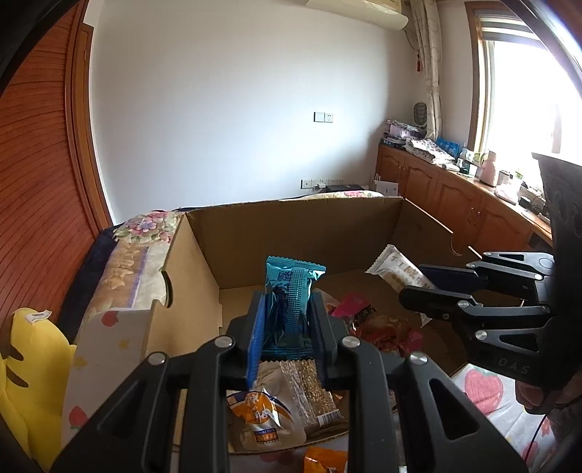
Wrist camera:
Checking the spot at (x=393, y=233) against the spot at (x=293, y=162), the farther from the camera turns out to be the spot at (x=293, y=162).
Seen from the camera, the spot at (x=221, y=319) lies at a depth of 26.1 cm.
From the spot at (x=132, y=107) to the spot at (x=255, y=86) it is 99.8 cm.
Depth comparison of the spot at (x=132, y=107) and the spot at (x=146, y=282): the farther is the spot at (x=132, y=107).
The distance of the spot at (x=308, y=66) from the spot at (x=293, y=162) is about 84.5 cm.
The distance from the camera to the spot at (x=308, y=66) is 136.0 cm.
